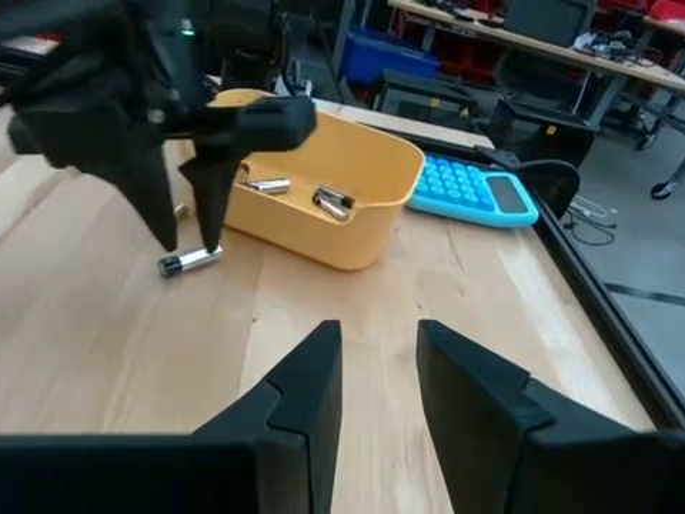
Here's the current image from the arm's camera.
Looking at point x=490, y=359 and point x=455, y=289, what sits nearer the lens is point x=490, y=359.
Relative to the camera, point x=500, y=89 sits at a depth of 3106 mm.
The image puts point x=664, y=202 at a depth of 3257 mm.
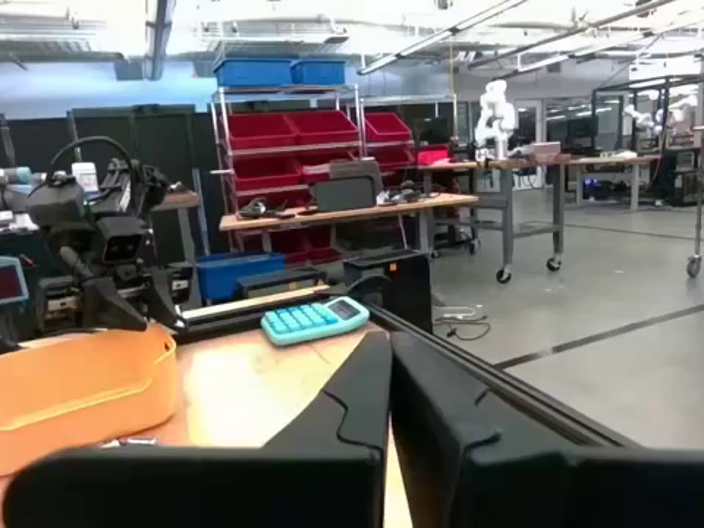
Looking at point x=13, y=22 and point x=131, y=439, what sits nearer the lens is point x=131, y=439.
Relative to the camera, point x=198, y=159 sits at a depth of 3859 mm.
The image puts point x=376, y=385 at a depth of 76 mm.
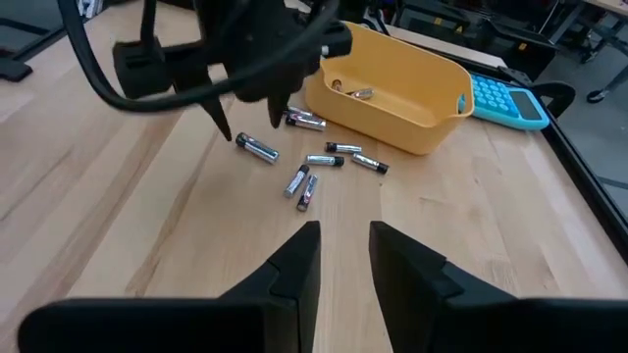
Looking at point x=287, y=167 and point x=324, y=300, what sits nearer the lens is point x=324, y=300.
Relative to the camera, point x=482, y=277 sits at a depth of 305 mm.
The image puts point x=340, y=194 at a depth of 335 mm.
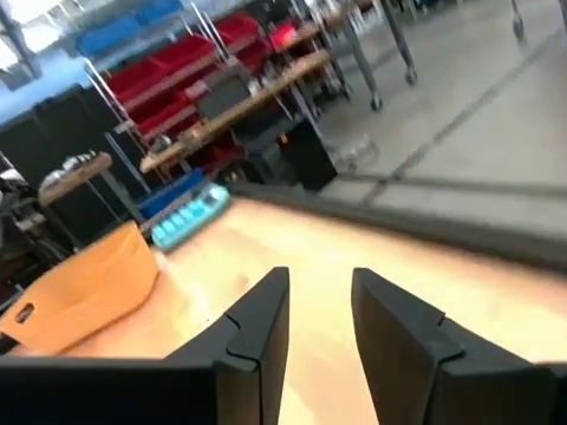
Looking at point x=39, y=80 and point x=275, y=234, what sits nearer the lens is point x=275, y=234.
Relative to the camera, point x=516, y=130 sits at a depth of 2120 mm.
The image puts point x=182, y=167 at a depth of 3386 mm.
